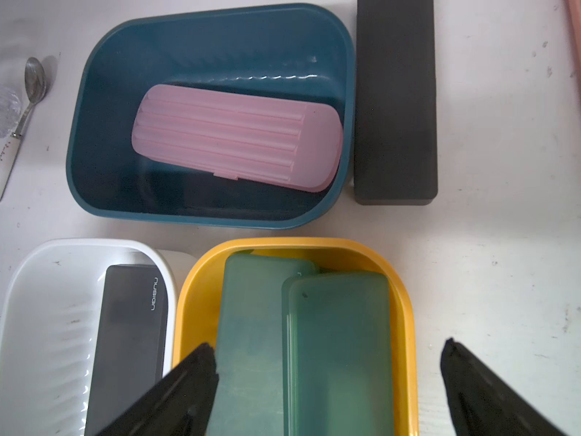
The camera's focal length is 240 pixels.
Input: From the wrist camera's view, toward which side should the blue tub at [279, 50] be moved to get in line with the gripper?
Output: Right
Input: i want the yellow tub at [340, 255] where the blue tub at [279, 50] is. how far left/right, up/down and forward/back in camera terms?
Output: Left by 2.1 in / up by 6.8 in / forward by 2.3 in
